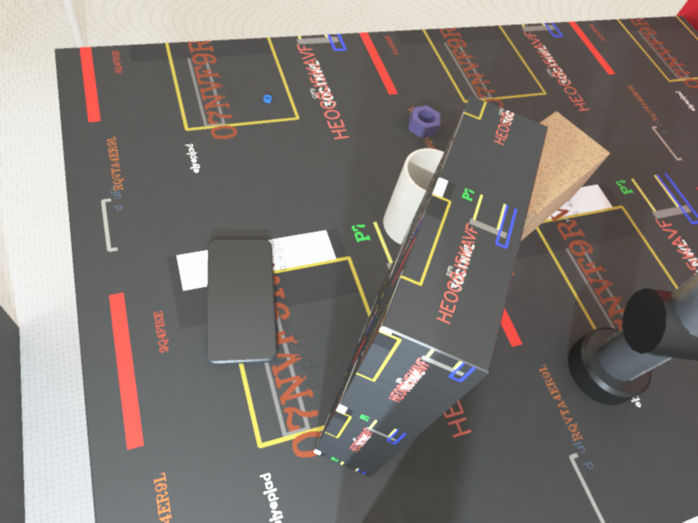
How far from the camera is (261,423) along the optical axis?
19.81 inches

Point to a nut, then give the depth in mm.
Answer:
[425,117], 750 mm

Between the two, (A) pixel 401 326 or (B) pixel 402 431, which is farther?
(B) pixel 402 431

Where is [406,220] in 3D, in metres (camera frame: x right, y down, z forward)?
(0.064, -0.045, 0.603)

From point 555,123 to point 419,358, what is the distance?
0.503m

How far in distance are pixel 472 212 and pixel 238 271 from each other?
0.326 meters

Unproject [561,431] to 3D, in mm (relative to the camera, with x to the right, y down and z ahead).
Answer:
(218, 174, 551)

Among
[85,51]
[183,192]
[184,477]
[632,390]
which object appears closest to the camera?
[184,477]

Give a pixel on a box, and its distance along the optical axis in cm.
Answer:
[440, 292], 27.8 cm

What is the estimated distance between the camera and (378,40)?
0.834m

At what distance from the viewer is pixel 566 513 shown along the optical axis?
0.508 meters

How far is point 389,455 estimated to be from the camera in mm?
420

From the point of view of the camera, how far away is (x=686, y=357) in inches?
19.04

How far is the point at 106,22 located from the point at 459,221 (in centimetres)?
199.0

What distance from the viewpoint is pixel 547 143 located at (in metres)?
0.646

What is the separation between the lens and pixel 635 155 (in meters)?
0.798

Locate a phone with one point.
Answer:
(240, 302)

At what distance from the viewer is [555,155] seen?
25.08 inches

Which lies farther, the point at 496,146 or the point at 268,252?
the point at 268,252

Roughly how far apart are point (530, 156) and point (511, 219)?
56 mm
